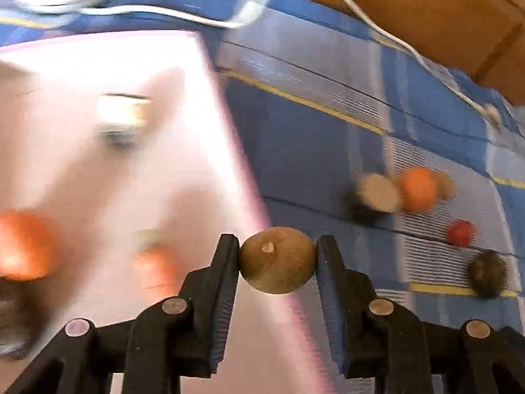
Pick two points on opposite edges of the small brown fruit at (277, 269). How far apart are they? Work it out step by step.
Actual size: about 2.5 cm
Endpoints: (277, 226), (277, 295)
Apparent size = 295 - 226 = 69 px
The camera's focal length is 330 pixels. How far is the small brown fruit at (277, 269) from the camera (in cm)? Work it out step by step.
Distance = focal length * actual size / apparent size = 330 * 2.5 / 69 = 12.0 cm
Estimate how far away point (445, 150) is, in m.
0.336
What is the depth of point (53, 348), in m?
0.057
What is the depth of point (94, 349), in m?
0.063
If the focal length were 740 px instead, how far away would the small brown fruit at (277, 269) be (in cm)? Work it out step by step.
Distance = focal length * actual size / apparent size = 740 * 2.5 / 69 = 26.8 cm
